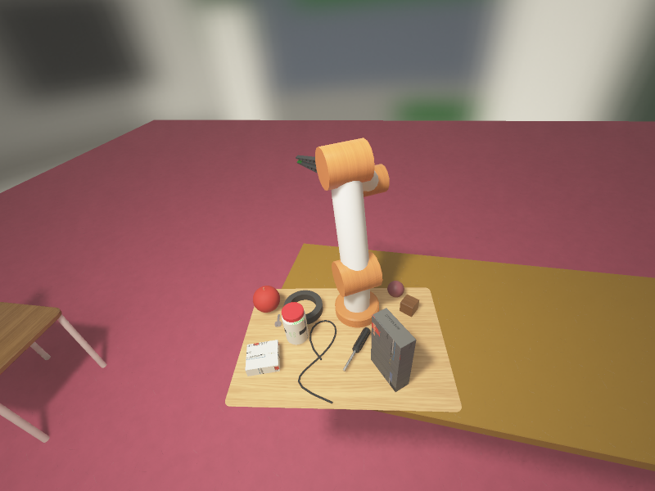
Operator: Which one is deeper in the image, the surface at <471, 413> or the screwdriver @ <359, 344>?
1) the screwdriver @ <359, 344> 2) the surface at <471, 413>
Robot: 1)
Operator: From the jar @ <295, 323>, how far is the screwdriver @ <359, 344>?
1) 26.6 inches 2) 13.3 inches 3) 6.7 inches
Robot: 3)
Operator: how far between the surface at <471, 413> and the box @ <263, 358>
1) 18.8 inches 2) 10.1 inches 3) 5.5 inches
Robot: 1)
Operator: How do the surface at <267, 281> and the surface at <363, 339> compare, which is closer to the camera?
1) the surface at <267, 281> 2) the surface at <363, 339>
Robot: 2)
